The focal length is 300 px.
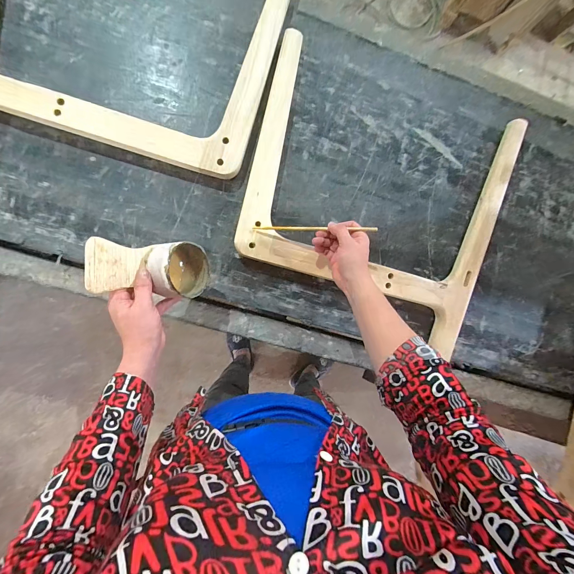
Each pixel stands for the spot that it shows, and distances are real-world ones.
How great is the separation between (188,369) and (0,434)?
0.732 metres

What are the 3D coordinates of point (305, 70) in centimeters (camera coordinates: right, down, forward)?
(3.6, -41.6, 57.2)

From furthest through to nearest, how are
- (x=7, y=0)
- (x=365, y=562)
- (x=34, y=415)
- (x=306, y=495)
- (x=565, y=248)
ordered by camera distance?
(x=34, y=415) > (x=565, y=248) > (x=7, y=0) > (x=306, y=495) > (x=365, y=562)

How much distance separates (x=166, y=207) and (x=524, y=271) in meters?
0.742

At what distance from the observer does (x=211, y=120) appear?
0.555m

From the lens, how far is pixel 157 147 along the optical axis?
50.7 cm

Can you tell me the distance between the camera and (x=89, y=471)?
30.1 cm

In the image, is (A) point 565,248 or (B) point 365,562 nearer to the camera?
(B) point 365,562

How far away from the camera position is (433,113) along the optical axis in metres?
0.606

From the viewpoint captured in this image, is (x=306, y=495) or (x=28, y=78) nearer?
(x=306, y=495)

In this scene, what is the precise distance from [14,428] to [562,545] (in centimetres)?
160.9

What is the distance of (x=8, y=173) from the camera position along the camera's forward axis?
505mm

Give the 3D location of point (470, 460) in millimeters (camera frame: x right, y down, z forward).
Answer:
(163, 154, 264)

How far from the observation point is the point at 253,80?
1.742ft

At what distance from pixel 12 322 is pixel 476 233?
62.99 inches

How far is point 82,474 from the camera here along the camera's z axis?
0.976ft

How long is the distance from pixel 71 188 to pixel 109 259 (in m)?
0.238

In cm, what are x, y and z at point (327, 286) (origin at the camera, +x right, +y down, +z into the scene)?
(7.9, 0.0, 58.1)

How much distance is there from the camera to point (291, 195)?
0.573 m

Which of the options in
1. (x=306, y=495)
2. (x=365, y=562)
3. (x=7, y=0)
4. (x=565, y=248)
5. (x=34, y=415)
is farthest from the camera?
(x=34, y=415)

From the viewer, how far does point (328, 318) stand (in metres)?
0.577

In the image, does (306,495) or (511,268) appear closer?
(306,495)

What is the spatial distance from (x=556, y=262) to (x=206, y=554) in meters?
0.809
